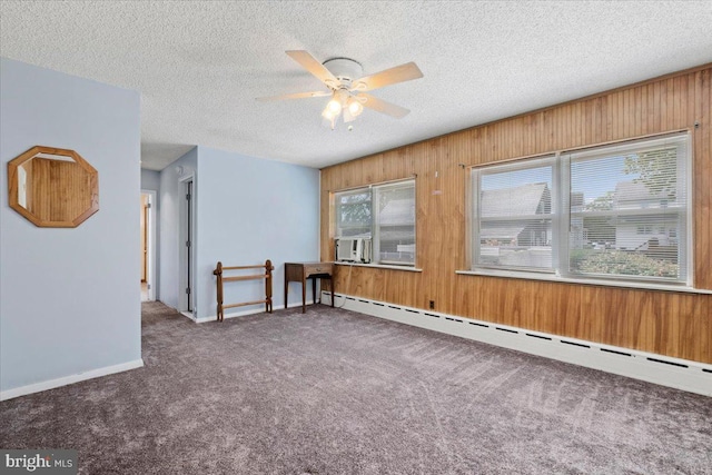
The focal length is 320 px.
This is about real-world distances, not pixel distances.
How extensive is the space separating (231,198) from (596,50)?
4427mm

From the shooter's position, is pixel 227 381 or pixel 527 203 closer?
pixel 227 381

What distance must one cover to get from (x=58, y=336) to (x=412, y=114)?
3.66 metres

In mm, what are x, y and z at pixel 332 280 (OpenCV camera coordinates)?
(-394, 714, 5332)

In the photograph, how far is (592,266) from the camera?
9.82 ft

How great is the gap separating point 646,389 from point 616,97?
7.88 feet

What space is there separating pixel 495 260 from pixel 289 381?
2538mm

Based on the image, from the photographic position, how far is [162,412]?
2.14 metres

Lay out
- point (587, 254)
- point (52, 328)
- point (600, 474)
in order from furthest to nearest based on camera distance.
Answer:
1. point (587, 254)
2. point (52, 328)
3. point (600, 474)

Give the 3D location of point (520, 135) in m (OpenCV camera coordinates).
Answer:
(1.73, -1.08, 3.41)

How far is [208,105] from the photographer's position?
315 centimetres

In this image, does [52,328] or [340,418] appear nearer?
[340,418]

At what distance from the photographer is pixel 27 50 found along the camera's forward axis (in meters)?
2.25

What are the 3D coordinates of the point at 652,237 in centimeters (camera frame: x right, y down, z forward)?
(246, 0, 269)

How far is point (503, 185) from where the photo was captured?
11.9 ft

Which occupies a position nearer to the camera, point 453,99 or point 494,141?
point 453,99

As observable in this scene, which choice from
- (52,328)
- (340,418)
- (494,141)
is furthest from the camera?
(494,141)

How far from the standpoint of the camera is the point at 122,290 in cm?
283

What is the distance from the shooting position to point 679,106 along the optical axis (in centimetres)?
254

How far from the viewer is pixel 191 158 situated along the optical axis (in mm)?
4703

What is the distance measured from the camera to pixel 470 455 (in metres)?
1.72

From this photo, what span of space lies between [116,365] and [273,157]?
3451mm

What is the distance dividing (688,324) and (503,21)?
8.60 ft
